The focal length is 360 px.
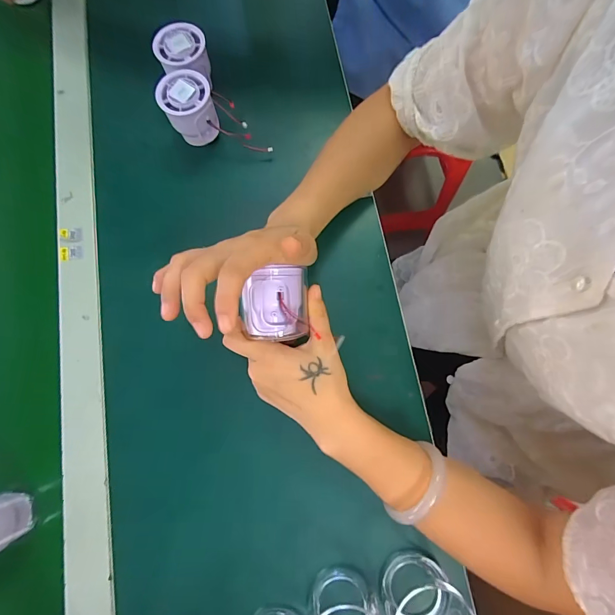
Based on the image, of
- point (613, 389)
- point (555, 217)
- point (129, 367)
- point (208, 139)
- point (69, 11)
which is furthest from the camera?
point (69, 11)

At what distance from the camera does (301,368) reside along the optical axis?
28.4cm

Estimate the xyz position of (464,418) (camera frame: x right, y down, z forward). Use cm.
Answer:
(20.8, 14.7, 47.7)

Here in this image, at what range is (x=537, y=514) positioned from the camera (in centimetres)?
27.6

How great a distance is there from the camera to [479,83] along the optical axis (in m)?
0.27

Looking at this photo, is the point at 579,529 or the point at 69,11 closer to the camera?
the point at 579,529

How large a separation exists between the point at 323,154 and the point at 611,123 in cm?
20.6

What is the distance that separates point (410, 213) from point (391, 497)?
0.86m

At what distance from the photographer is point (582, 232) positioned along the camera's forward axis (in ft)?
0.73

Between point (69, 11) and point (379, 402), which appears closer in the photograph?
point (379, 402)

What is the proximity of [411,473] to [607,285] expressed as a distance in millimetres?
184

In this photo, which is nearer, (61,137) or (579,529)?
(579,529)

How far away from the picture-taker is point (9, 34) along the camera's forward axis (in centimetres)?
50.3

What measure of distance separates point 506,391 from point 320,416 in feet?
0.76

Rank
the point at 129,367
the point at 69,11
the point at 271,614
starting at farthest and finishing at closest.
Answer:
1. the point at 69,11
2. the point at 129,367
3. the point at 271,614

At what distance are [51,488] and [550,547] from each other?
44.8cm

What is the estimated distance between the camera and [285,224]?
28.2 cm

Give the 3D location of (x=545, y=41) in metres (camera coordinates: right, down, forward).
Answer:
(0.146, -0.163, 0.221)

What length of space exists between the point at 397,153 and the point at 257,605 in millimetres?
430

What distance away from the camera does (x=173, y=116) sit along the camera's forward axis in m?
0.35

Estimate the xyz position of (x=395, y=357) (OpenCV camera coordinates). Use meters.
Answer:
(0.084, 0.047, 0.343)

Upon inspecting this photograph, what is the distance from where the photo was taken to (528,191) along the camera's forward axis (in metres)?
0.25

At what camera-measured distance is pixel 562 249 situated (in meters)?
0.23
